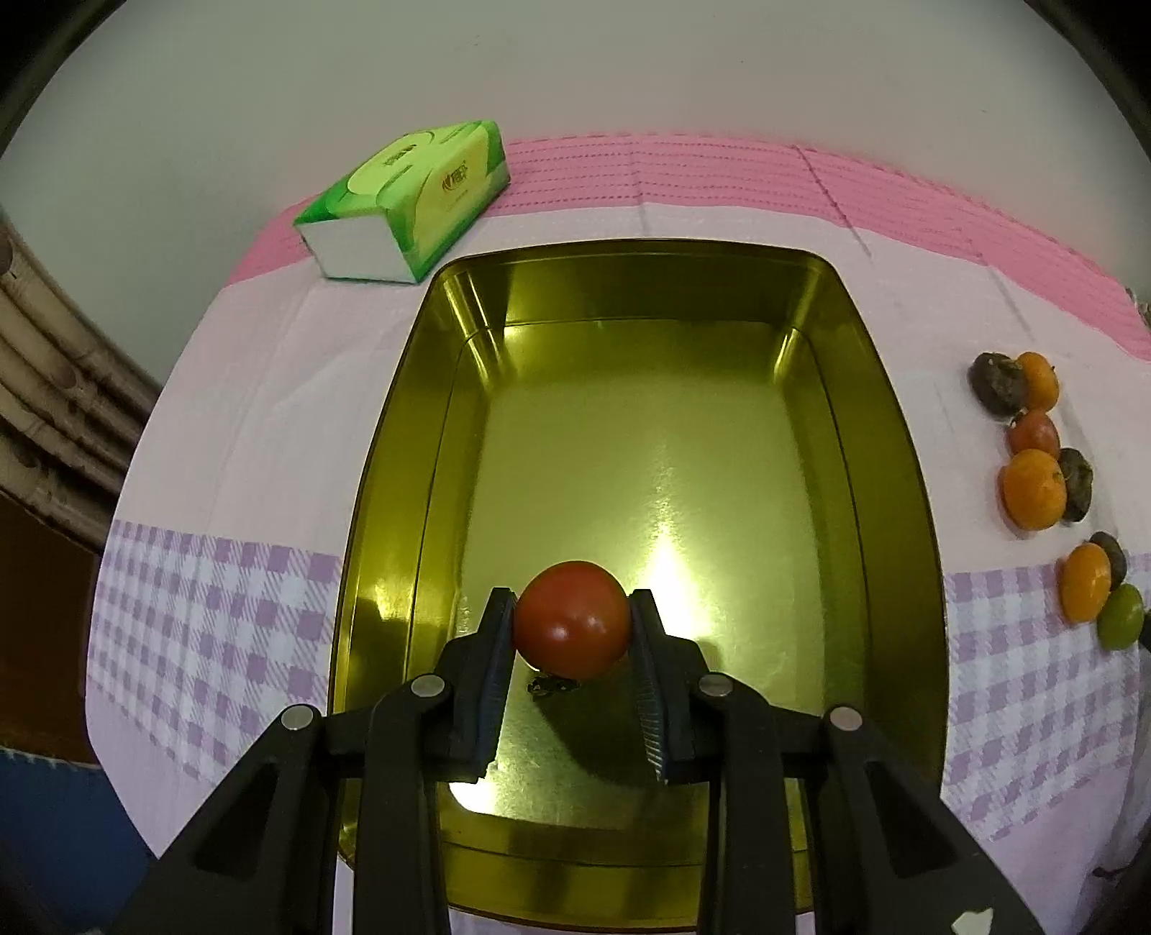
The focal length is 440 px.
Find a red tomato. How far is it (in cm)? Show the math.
Position in the image: (572, 619)
Endpoints: (552, 566), (589, 679)
Size in the image = √((589 − 552)² + (679 − 566)²) = 119 px
Actual size ≈ 3.0 cm
Distance = focal length × actual size ÷ size in the image = 440 × 3.0 ÷ 119 = 11.1 cm
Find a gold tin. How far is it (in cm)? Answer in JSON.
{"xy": [891, 403], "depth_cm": 11.9}
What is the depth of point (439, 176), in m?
0.22
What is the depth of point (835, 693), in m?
0.13
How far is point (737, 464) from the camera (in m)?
0.17
